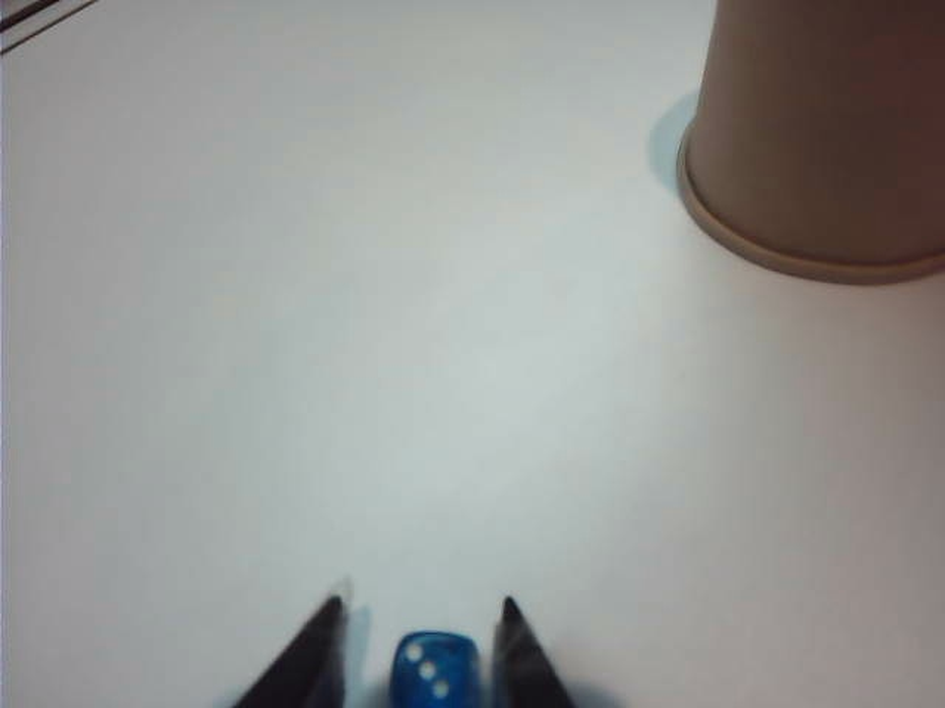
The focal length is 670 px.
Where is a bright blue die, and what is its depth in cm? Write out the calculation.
Position in the image: (434, 674)
Edge pixels: (392, 669), (477, 669)
Apparent span = 477 - 392 = 85 px
Physical span ≈ 1.3 cm
Depth = focal length * physical span / apparent span = 670 * 1.3 / 85 = 10.2 cm
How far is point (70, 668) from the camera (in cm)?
12.1
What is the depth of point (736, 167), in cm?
14.1
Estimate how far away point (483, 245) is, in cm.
16.4
